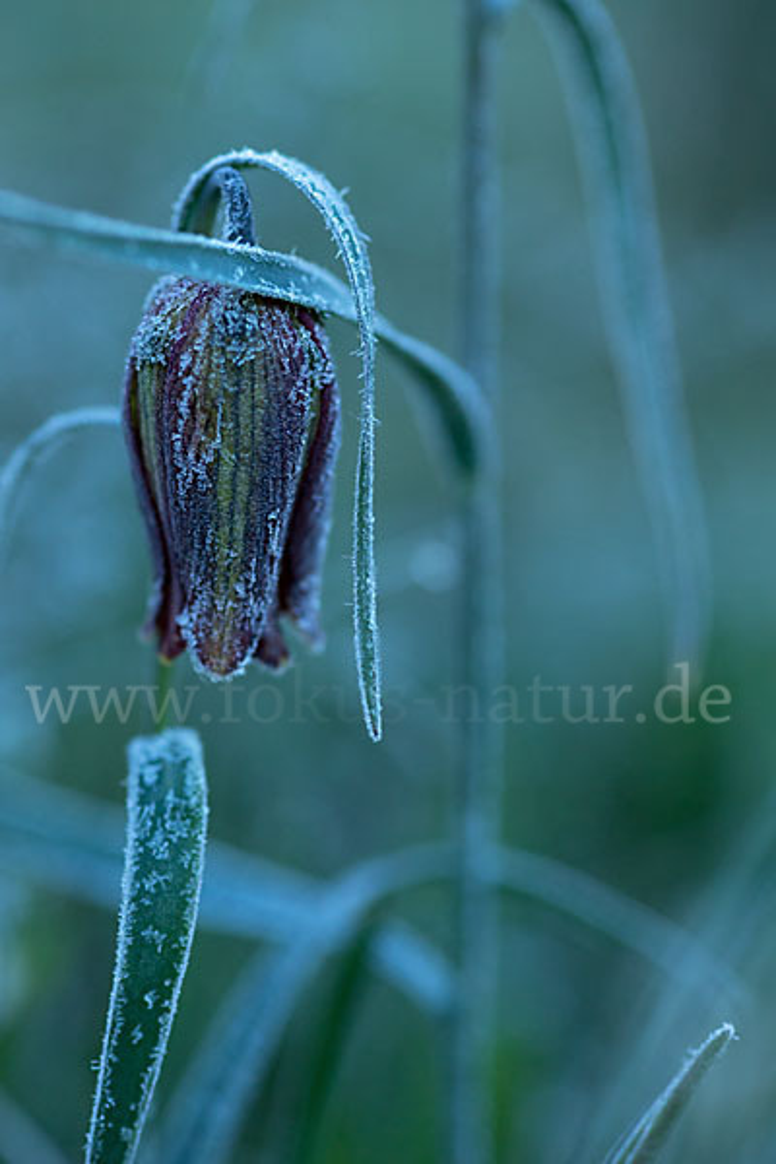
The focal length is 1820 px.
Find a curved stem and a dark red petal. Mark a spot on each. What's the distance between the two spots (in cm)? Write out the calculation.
Curved stem: pixel (226, 200), depth ≈ 15.0 cm
Dark red petal: pixel (154, 526), depth ≈ 16.3 cm
Difference across the image ≈ 2.7 cm
Depth difference = 16.3 - 15.0 = 1.3 cm
Straight-line distance = sqrt(difference across the image^2 + depth difference^2) = sqrt(2.7^2 + 1.3^2) = 3.0 cm
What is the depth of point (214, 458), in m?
0.152
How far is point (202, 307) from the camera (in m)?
0.150
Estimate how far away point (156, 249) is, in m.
0.141
